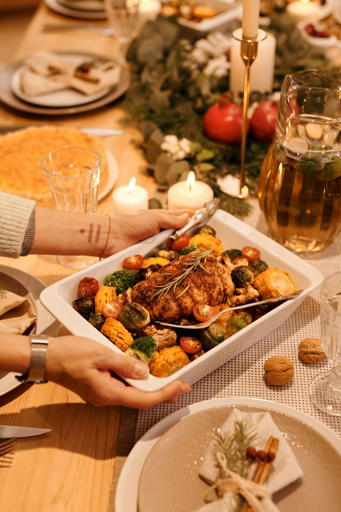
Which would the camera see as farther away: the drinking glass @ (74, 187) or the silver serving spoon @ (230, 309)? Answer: The drinking glass, by depth.
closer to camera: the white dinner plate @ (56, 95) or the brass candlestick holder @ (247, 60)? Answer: The brass candlestick holder is closer to the camera.
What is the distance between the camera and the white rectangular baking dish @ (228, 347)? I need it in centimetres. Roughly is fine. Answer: It's 73 cm away.
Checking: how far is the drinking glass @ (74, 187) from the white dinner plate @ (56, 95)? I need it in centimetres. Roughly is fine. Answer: approx 37 cm
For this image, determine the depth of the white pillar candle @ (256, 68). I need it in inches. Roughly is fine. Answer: The camera is 43 in from the white pillar candle @ (256, 68).
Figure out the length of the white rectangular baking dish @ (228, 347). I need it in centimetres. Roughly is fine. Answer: Approximately 32 cm.
